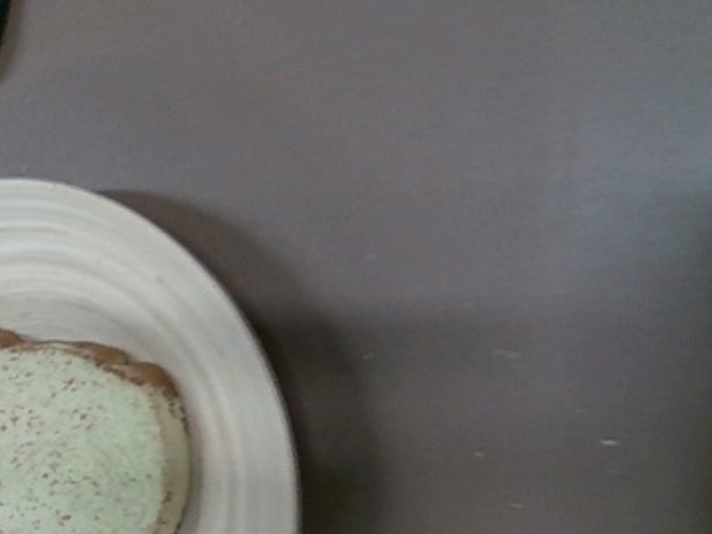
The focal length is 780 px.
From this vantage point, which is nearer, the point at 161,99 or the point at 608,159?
the point at 608,159

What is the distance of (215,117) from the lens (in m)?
0.384

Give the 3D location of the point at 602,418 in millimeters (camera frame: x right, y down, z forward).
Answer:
(104, 65, 339)

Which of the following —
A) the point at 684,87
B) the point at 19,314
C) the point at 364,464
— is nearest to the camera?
the point at 684,87

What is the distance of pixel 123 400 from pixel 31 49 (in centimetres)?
19.6

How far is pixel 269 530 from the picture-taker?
1.107ft

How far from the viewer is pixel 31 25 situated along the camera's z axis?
409 mm

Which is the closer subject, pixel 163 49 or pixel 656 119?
pixel 656 119

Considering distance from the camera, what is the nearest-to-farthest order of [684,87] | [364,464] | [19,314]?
1. [684,87]
2. [364,464]
3. [19,314]

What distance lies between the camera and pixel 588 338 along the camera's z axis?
34.1 cm

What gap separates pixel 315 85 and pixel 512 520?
218 mm

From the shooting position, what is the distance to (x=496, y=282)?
351 millimetres

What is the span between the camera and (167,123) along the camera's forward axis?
390mm

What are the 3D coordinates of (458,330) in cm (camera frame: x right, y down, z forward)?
(4.5, 2.9, 35.5)

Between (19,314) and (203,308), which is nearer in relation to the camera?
(203,308)

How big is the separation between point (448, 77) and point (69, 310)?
8.40 inches

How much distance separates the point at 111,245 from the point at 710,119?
262mm

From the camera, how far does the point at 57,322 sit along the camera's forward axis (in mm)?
384

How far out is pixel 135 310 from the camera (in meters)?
0.366

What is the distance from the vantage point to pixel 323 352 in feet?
1.215

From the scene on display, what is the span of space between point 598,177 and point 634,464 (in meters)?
0.122

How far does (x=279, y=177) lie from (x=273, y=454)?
0.131 meters

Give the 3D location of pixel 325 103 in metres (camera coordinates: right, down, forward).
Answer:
(-0.015, -0.076, 0.370)
